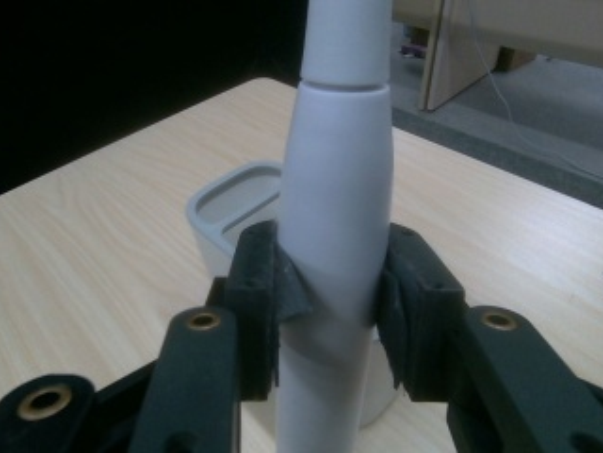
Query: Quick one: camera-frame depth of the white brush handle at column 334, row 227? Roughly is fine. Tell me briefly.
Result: That's 0.08 m.
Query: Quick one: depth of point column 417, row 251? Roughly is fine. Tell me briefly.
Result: That's 0.09 m.
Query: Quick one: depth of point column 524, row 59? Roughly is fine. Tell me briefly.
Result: That's 2.07 m.
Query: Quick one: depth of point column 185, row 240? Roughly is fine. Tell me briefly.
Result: That's 0.39 m.
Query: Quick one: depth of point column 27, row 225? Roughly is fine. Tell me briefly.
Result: That's 0.42 m.
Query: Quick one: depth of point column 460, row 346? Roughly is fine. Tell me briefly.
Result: That's 0.07 m.
